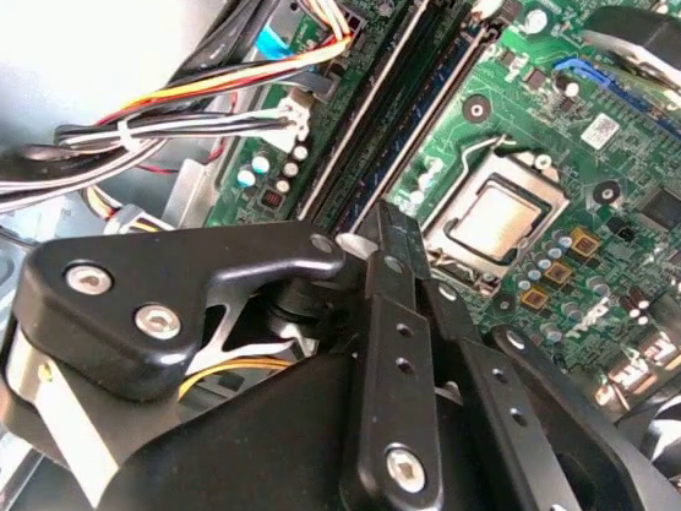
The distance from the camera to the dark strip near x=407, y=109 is 19.6 centimeters.
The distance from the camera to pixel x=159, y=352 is 7.0 centimeters.
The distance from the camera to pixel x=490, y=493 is 7.5 centimeters.
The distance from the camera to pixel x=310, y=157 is 21.3 centimeters.
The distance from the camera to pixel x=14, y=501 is 20.8 centimeters.
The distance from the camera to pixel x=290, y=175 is 21.4 centimeters.
